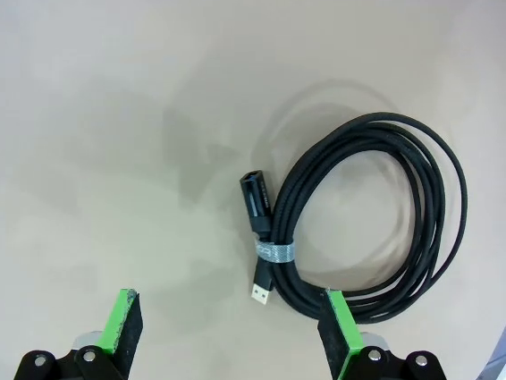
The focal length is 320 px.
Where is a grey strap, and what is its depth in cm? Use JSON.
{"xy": [272, 253], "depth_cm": 17.5}
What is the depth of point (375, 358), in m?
0.086
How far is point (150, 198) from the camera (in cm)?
18.8
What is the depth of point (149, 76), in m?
0.164
